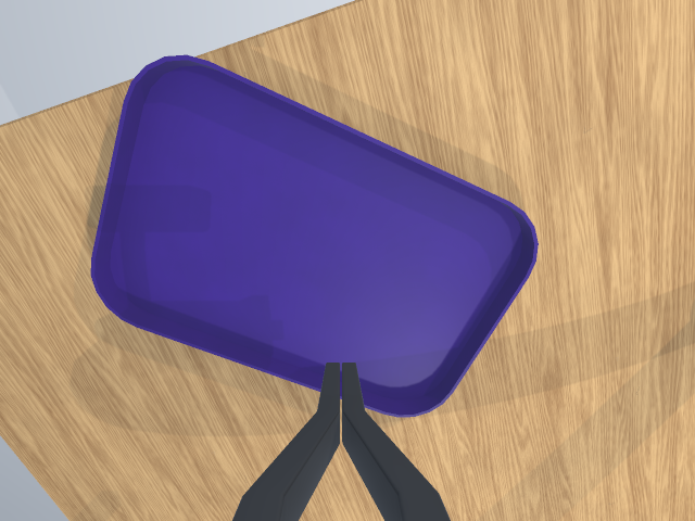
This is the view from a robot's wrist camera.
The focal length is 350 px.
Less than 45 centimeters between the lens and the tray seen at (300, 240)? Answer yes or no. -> yes
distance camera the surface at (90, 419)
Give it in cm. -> The depth is 32.8 centimeters.
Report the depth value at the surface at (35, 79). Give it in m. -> About 0.822 meters from the camera.
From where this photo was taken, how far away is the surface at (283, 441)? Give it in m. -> Somewhere near 0.337 meters.
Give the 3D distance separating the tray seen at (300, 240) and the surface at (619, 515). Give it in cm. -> Roughly 44.0 centimeters in a straight line.
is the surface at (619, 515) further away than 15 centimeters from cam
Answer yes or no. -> yes
